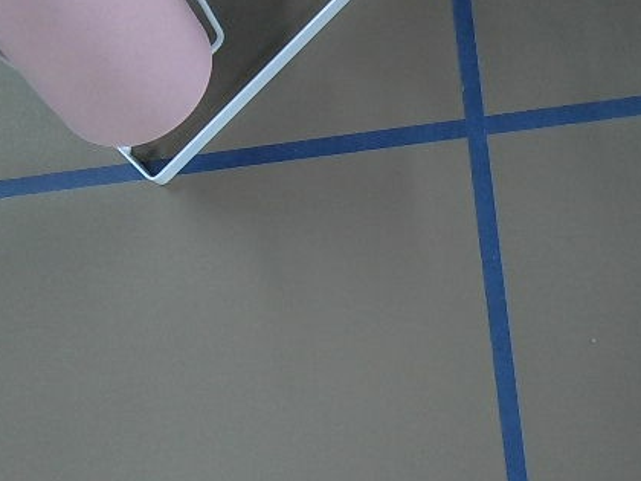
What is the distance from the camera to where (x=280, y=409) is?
368 millimetres

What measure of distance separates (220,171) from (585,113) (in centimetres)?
19.2

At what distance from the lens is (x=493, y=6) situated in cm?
37.5

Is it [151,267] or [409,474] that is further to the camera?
[151,267]

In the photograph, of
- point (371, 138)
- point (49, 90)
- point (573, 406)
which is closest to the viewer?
point (49, 90)

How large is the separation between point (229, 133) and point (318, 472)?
0.185 meters

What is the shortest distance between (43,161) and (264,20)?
14.5cm

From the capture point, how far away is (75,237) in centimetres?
39.2

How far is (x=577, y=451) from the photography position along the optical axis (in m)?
0.346

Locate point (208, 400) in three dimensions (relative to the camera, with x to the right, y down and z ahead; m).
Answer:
(-0.059, 0.085, 0.373)

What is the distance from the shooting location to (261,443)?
367mm

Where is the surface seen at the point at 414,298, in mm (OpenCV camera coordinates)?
(48, 30, 365)

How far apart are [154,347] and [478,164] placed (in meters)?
0.196

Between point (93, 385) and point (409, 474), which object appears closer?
point (409, 474)

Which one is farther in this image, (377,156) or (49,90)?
(377,156)

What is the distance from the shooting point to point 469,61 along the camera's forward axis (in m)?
0.374

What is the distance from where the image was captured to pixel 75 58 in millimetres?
278

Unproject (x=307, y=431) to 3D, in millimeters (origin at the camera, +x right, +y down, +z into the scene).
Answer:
(-7, 99, 365)

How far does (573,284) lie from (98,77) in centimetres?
24.2

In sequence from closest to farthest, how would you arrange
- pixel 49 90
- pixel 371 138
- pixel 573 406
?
pixel 49 90, pixel 573 406, pixel 371 138

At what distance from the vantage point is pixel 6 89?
1.336 ft

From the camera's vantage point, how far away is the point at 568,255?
1.170ft

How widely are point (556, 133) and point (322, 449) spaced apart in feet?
0.662
